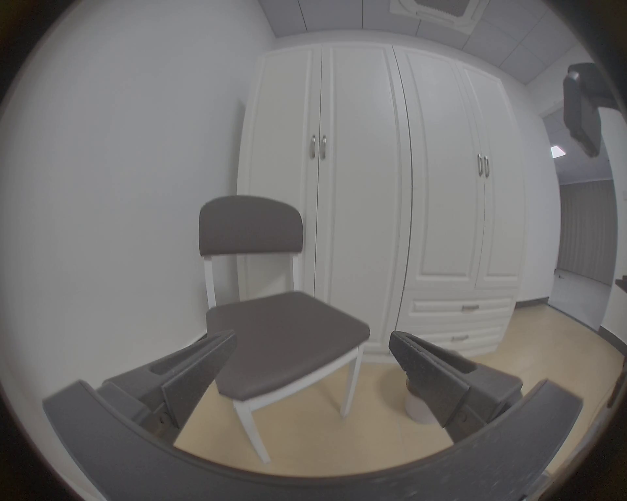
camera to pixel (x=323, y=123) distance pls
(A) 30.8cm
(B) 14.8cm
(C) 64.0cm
C
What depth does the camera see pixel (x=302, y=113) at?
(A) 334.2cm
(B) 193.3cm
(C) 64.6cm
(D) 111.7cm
C
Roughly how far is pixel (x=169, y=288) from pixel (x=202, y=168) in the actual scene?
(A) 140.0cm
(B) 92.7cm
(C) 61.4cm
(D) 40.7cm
C
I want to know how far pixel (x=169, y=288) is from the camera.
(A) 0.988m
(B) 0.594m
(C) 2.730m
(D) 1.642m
B
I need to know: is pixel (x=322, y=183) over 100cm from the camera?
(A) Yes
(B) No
B
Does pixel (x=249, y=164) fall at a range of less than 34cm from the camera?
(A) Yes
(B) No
B
